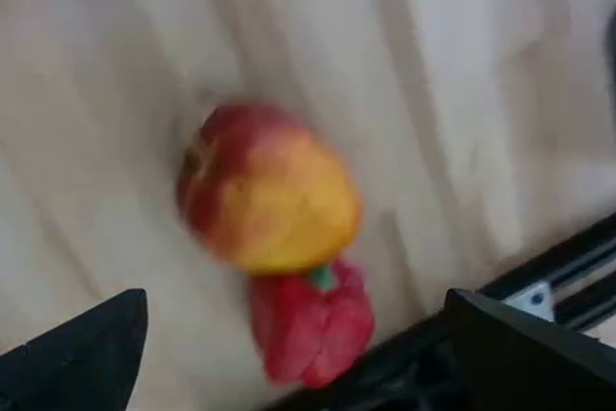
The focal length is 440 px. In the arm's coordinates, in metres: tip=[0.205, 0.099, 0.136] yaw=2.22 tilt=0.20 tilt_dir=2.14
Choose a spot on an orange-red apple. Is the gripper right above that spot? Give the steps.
Orange-red apple: pixel (268, 189)
Spot straight below the gripper: (252, 218)
Error right in the image ~ 0.007 m
Error up in the image ~ 0.011 m
Image right, in the arm's axes = (cos(yaw), sin(yaw)) = (cos(2.22), sin(2.22)) = (-0.605, 0.797)
Image up, in the arm's axes = (-sin(yaw), cos(yaw)) = (-0.797, -0.605)
Move = error right * image right + error up * image up = 0.007 * (-0.605, 0.797) + 0.011 * (-0.797, -0.605) = (-0.013, -0.001) m
Target = tip + move = (0.205, 0.099) + (-0.013, -0.001) = (0.192, 0.098) m
Distance to move = sqrt((-0.013)**2 + (-0.001)**2) = 0.013 m
Lined up (within 0.02 m)? 0.013 < 0.02, so yes
